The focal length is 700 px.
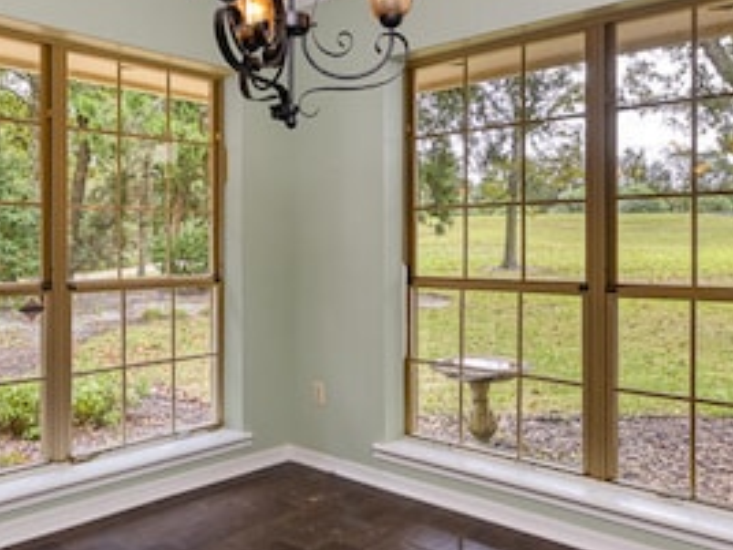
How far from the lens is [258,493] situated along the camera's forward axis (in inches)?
133

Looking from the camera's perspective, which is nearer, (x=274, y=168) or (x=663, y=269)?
(x=663, y=269)

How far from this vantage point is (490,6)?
315 cm

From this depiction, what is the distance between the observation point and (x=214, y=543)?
111 inches

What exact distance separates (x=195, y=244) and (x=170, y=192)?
31cm

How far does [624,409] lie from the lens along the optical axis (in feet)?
10.0

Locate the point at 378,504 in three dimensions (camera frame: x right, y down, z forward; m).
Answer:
(0.02, 1.06, 3.33)

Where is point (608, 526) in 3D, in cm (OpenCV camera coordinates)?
(90, 97, 293)

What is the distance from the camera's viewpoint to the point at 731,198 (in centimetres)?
278

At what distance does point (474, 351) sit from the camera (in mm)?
3434

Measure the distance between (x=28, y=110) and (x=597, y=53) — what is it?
2.44 metres

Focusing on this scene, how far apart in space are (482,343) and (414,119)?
1.17 metres

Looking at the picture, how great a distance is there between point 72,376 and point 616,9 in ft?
9.17

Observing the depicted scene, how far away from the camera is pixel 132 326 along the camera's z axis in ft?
10.7

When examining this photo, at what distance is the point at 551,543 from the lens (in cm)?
301

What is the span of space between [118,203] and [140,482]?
51.9 inches

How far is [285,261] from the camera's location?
3892mm

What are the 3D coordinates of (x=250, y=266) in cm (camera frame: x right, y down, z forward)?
(-65, -5, 369)

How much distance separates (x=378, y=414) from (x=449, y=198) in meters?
1.14

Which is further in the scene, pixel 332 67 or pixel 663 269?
pixel 332 67

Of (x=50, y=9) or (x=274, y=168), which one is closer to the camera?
(x=50, y=9)
